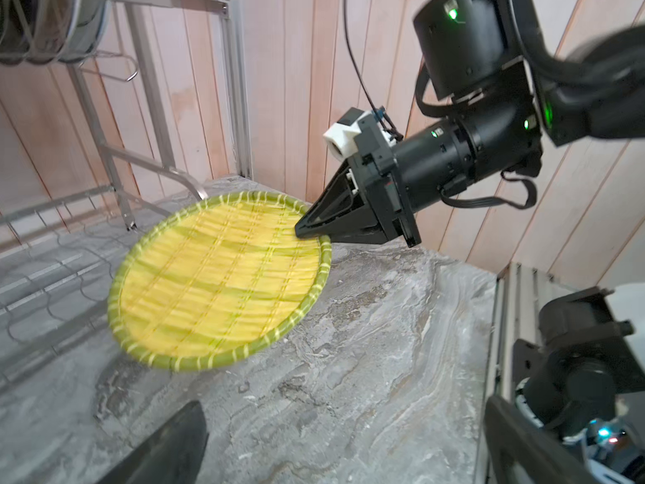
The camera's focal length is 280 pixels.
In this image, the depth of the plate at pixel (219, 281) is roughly 24 cm.
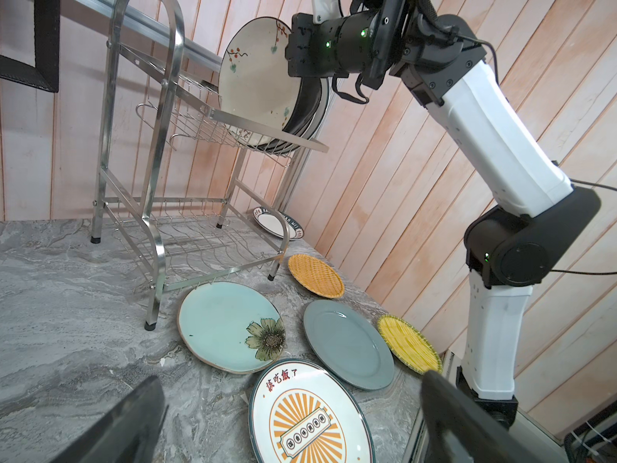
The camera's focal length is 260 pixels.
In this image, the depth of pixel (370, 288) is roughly 89 cm.
